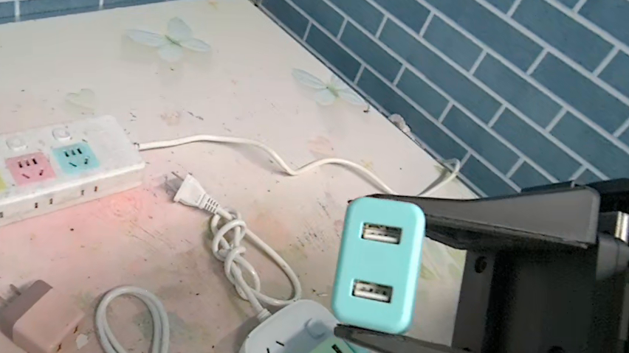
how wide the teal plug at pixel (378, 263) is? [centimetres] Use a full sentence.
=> The breadth of the teal plug at pixel (378, 263) is about 2.7 cm.
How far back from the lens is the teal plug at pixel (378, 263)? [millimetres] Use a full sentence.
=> In camera coordinates, the teal plug at pixel (378, 263) has a depth of 166 mm.
